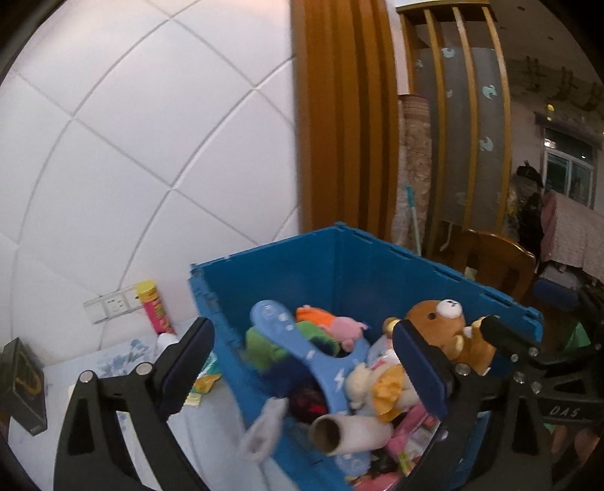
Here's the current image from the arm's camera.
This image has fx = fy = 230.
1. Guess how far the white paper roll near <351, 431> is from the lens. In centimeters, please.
approx. 17.0 centimeters
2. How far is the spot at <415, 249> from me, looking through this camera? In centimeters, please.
approx. 118.8 centimeters
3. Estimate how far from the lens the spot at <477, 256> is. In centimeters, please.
approx. 90.5 centimeters
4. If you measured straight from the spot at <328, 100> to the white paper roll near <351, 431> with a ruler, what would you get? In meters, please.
approx. 0.835 meters
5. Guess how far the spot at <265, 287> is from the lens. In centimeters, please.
approx. 55.2 centimeters
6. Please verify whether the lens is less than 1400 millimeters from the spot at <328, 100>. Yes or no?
yes
